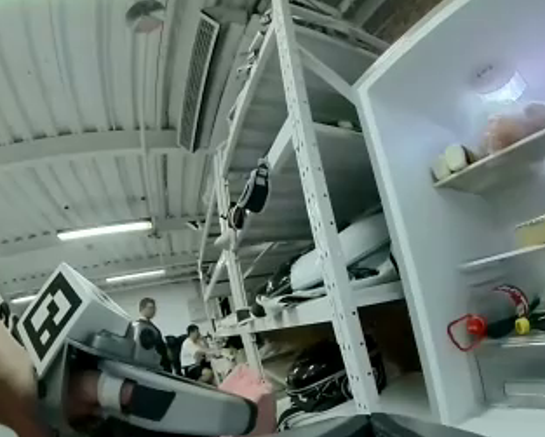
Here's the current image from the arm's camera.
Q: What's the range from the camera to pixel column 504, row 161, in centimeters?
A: 41.7 centimeters.
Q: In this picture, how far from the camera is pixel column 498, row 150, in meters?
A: 0.386 meters.
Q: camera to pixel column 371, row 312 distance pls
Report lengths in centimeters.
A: 129.7 centimeters.
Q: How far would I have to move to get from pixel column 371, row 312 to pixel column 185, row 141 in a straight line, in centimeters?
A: 213.6 centimeters.
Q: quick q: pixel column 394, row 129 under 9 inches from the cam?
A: No.
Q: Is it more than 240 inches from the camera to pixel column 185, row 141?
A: No.
